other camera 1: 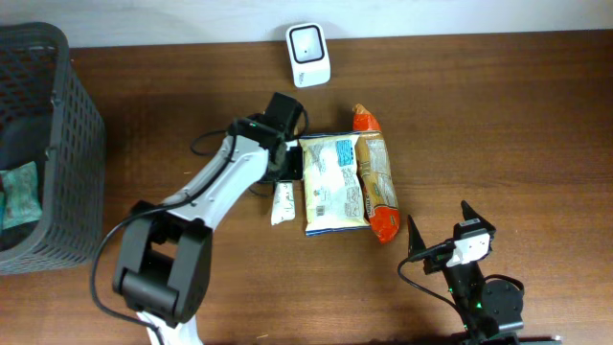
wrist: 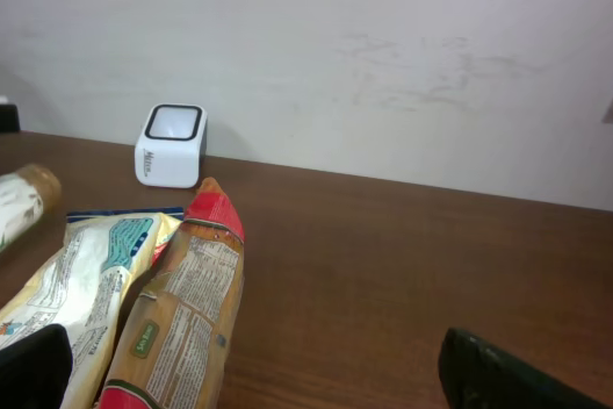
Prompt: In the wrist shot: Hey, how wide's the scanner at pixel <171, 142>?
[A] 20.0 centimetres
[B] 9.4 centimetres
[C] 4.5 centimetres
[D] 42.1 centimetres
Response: [B] 9.4 centimetres

